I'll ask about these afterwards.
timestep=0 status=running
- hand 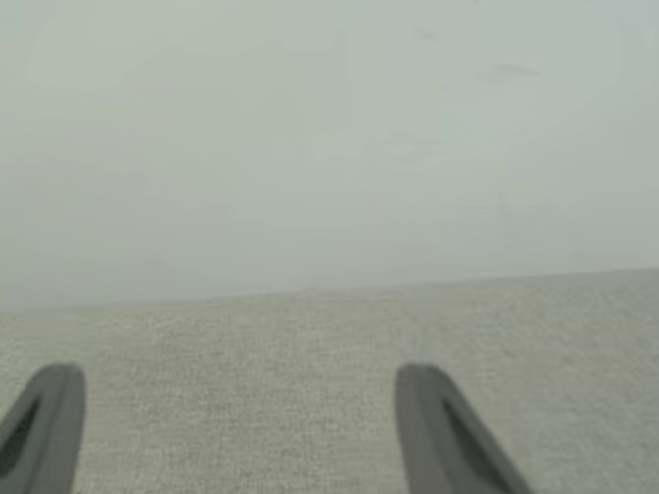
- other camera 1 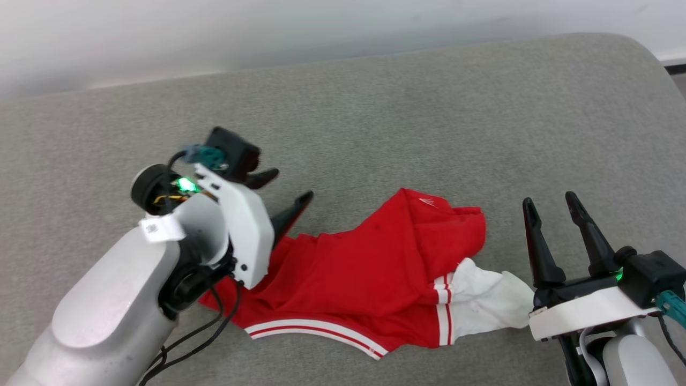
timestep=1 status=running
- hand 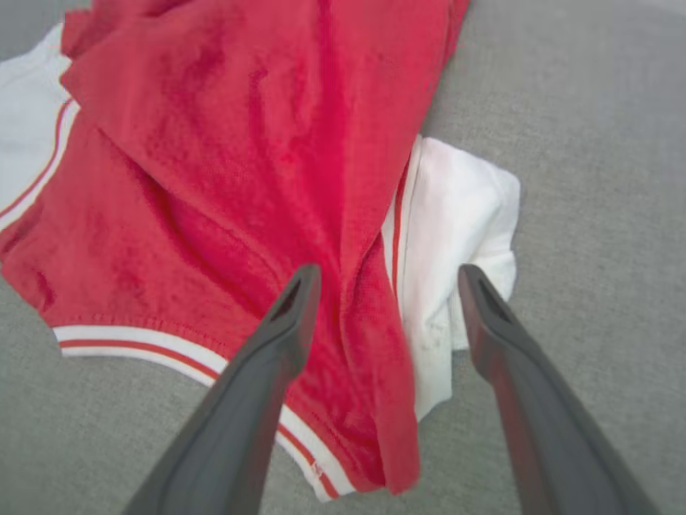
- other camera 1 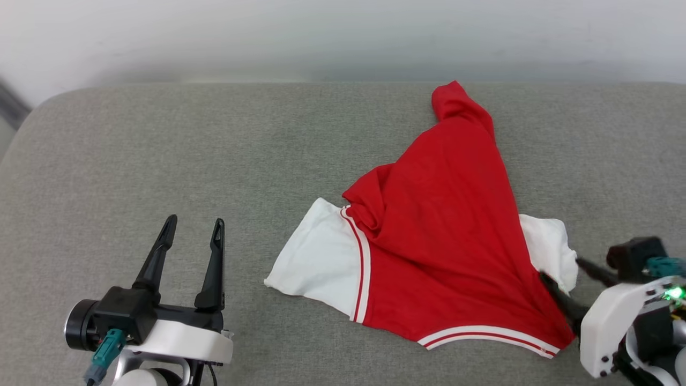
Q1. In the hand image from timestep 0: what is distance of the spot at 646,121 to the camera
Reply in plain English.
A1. From the lens, the spot at 646,121 is about 23.5 in away.

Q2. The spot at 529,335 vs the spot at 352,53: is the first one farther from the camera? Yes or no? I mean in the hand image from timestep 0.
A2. no

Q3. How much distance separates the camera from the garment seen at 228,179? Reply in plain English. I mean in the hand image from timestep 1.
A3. In camera coordinates, the garment seen at 228,179 has a depth of 7.1 in.

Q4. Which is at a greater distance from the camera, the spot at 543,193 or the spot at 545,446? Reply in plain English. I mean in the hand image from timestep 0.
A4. Comparing the spot at 543,193 with the spot at 545,446, the object at greater depth is the spot at 543,193.

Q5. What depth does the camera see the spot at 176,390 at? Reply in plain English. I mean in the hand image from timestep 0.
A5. From where the picture was taken, the spot at 176,390 is about 13.1 in away.

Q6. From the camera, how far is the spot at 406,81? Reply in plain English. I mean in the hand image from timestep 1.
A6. The spot at 406,81 is at a depth of 7.1 in.

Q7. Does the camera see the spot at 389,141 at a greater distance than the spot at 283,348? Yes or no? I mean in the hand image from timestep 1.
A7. yes

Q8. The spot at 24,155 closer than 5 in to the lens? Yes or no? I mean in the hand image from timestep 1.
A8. no

